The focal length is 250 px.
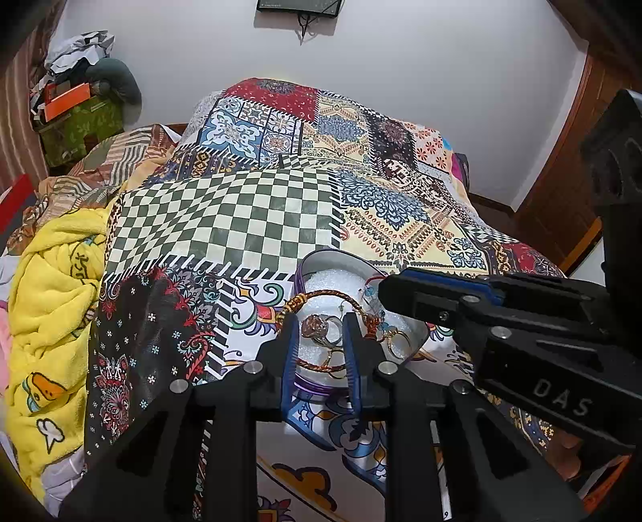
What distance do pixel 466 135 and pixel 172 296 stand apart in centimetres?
179.5

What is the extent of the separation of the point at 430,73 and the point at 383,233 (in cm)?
141.5

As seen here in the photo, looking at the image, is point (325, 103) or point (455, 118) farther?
point (455, 118)

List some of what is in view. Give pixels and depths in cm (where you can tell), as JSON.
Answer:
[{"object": "crumpled yellow blanket", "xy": [52, 313]}, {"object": "round white box", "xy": [321, 261], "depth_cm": 17.8}, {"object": "brown stone", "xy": [315, 325], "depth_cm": 14.6}, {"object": "braided red-gold cord bracelet", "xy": [321, 295]}, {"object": "wooden door", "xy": [570, 173]}]

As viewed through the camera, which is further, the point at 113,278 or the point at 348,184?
the point at 348,184

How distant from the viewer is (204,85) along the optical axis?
1004 millimetres

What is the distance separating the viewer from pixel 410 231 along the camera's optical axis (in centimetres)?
23.3

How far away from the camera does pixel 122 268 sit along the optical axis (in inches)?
6.98

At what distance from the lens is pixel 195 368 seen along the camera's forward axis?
12.9cm

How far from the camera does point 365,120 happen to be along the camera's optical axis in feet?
1.95

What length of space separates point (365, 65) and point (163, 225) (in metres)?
1.34

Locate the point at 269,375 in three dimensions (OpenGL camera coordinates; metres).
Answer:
(-0.018, -0.040, -0.077)

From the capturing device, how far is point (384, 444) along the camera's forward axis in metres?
0.12

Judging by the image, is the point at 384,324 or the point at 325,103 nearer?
the point at 384,324

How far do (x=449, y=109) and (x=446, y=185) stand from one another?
1027mm

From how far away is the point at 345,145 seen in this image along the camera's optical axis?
52.2 cm

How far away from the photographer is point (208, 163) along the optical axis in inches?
14.59

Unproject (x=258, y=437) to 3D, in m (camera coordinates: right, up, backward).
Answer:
(-0.036, -0.099, -0.108)
